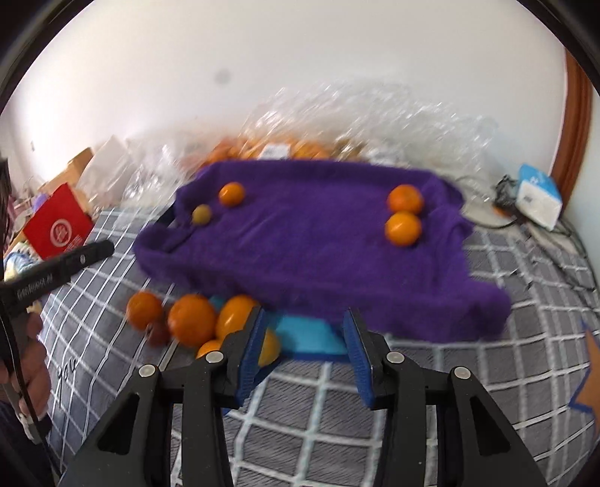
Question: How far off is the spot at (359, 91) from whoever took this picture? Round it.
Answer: I'd estimate 32 centimeters.

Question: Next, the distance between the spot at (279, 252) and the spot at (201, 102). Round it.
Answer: Roughly 45 centimeters in a straight line.

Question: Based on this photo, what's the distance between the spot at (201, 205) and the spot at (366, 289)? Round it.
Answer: 22 centimeters or so.

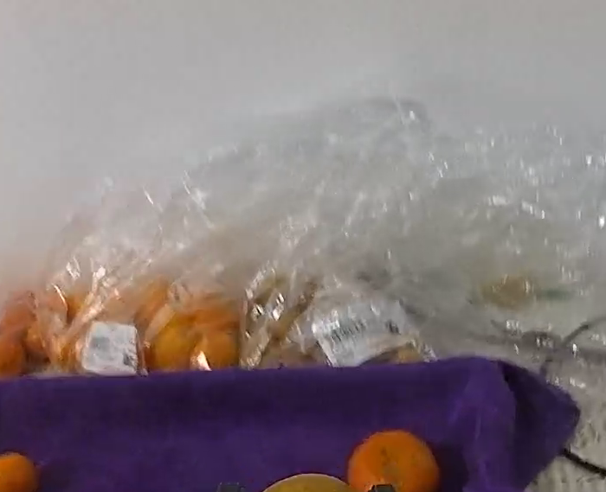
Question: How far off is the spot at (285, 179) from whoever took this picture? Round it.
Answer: I'd estimate 37 centimeters.

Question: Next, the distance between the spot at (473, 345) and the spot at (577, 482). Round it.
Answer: Roughly 11 centimeters in a straight line.

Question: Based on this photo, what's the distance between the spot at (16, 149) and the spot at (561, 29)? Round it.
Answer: 45 centimeters or so.

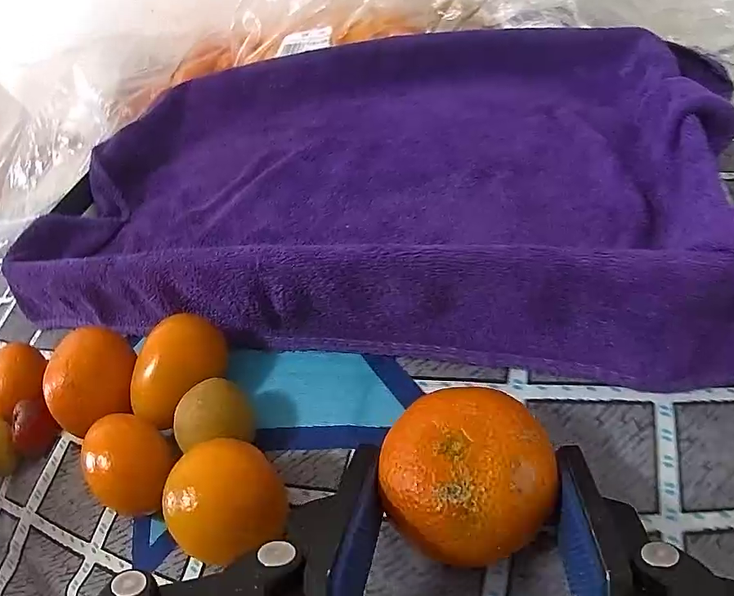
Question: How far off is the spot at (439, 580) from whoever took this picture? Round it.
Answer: I'd estimate 11 centimeters.

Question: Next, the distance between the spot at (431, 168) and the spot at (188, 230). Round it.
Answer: Roughly 12 centimeters in a straight line.

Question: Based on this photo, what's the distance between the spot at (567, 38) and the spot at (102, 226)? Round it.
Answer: 29 centimeters or so.

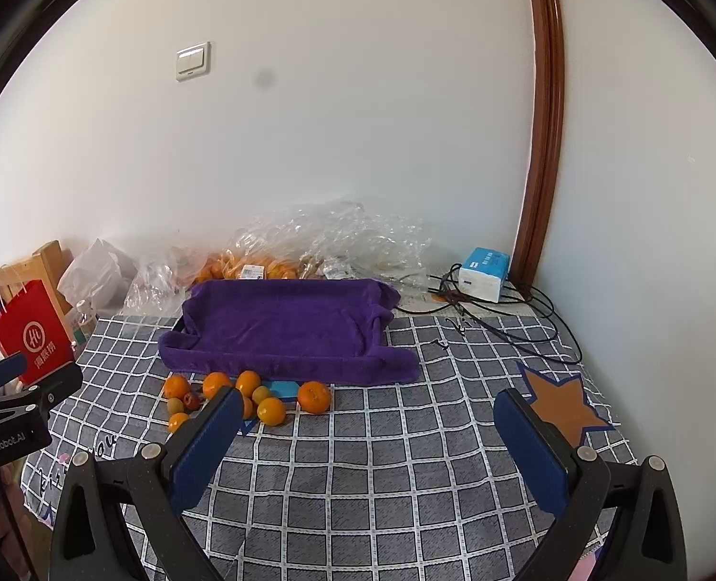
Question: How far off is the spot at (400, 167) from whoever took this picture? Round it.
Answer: I'd estimate 60 centimeters.

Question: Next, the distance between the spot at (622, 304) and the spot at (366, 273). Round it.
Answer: Roughly 49 centimeters in a straight line.

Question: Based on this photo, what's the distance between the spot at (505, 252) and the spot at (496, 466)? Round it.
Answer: 58 centimeters or so.

